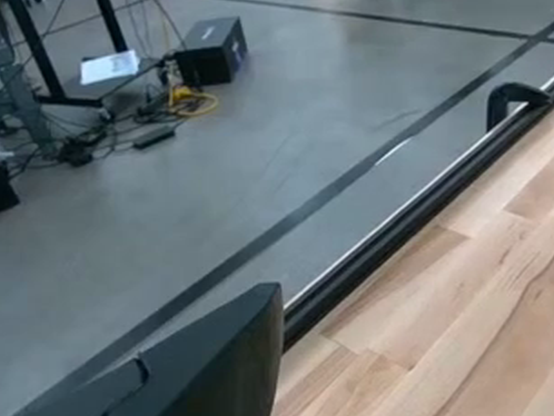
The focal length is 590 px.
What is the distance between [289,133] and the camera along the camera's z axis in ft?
9.074

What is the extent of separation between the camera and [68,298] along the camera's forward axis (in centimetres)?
212.8

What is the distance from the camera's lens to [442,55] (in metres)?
3.130

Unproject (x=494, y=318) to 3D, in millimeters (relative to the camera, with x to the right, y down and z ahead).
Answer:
(176, 90, 455)

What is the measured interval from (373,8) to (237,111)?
1.544m

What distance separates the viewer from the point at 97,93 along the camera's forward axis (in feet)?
11.189

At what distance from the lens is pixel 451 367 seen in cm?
42.6

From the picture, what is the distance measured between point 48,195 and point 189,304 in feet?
3.825

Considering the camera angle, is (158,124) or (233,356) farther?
(158,124)

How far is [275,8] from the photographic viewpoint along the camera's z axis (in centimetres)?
443.7

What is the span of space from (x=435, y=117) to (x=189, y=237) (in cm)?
119.5

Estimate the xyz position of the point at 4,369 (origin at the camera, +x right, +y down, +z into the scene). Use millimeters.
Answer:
(-796, 482, 1911)

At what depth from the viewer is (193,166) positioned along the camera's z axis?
2.716m

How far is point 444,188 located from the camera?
0.605 m

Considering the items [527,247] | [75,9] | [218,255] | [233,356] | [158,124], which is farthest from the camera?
[75,9]

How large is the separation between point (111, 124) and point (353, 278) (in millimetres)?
2945

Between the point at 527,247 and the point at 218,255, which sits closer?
the point at 527,247

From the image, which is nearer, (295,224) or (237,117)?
(295,224)

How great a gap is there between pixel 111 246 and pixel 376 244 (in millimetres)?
1920

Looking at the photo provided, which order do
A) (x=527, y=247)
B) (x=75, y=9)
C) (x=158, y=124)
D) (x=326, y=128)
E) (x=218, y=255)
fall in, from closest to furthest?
1. (x=527, y=247)
2. (x=218, y=255)
3. (x=326, y=128)
4. (x=158, y=124)
5. (x=75, y=9)

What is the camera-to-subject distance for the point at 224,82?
3.473 meters

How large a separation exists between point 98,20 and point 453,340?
458.6 cm

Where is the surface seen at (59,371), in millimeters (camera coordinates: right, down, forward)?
(-621, 476, 1840)
